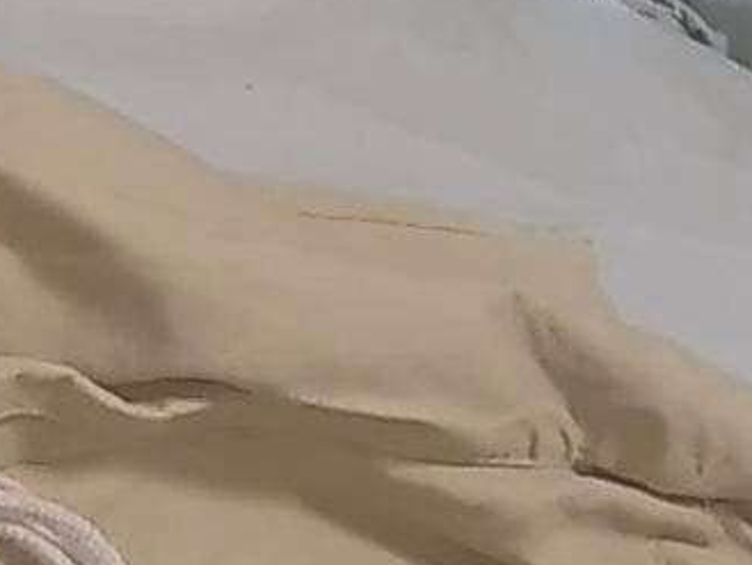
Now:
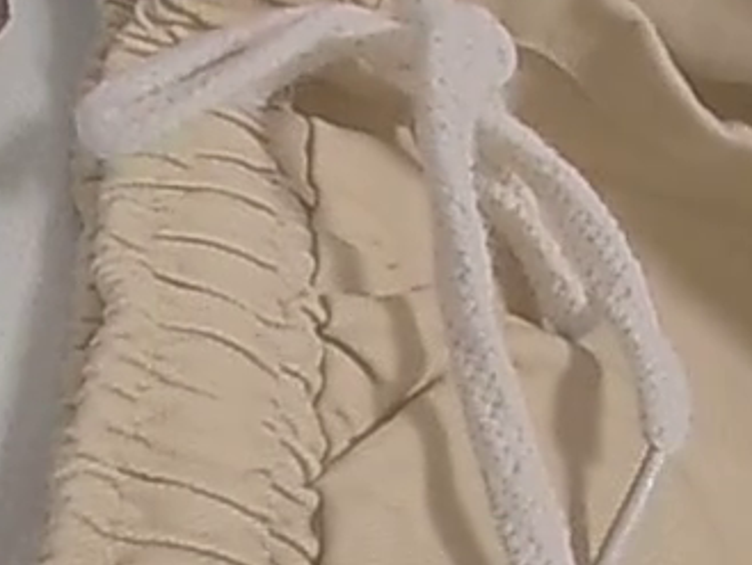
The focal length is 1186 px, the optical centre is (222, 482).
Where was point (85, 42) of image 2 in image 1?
out of view
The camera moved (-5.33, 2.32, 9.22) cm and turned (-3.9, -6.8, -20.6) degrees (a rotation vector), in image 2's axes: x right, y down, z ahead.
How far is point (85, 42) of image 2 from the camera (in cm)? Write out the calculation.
In image 1: out of view, so can't triangulate
Depth ≈ 16.1 cm
